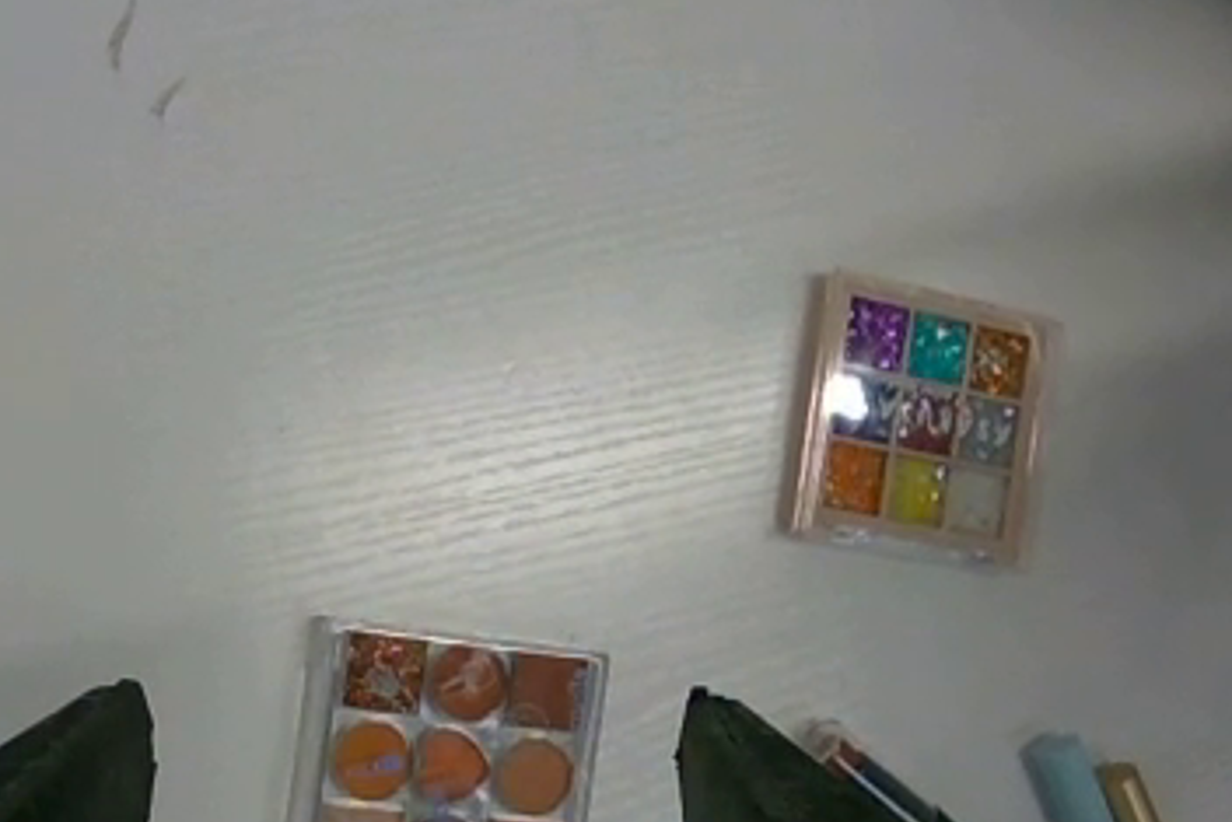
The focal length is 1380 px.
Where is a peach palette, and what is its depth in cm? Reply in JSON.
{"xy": [442, 739], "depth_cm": 33.4}
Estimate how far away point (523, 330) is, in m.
0.339
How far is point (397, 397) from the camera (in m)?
0.331
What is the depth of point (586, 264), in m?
0.343
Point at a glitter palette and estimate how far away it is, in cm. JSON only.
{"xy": [925, 390], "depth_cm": 36.7}
